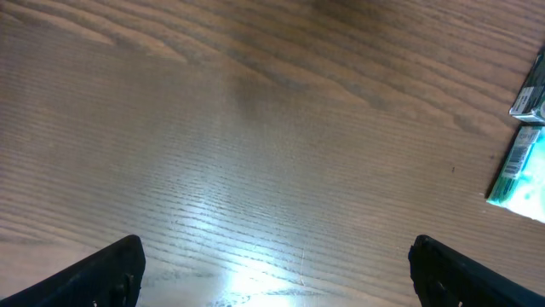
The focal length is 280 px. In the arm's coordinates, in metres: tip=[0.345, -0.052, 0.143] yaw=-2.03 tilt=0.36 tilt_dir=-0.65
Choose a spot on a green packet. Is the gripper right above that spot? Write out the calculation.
Green packet: at (517, 194)
Going straight down, the gripper lands at: (261, 173)
Error right in the image: about 0.218 m
Error up in the image: about -0.014 m
Image right, in the arm's axes = (cos(yaw), sin(yaw)) = (cos(-2.03), sin(-2.03)) = (-0.443, -0.896)
Image up, in the arm's axes = (-sin(yaw), cos(yaw)) = (0.896, -0.443)
Move = error right * image right + error up * image up = 0.218 * (-0.443, -0.896) + (-0.014) * (0.896, -0.443) = (-0.109, -0.189) m
Goal = tip + move = (0.345, -0.052) + (-0.109, -0.189) = (0.236, -0.241) m
Length of the move = sqrt((-0.109)^2 + (-0.189)^2) = 0.218 m
Lined up (within 0.02 m)? 0.218 >= 0.02, so no
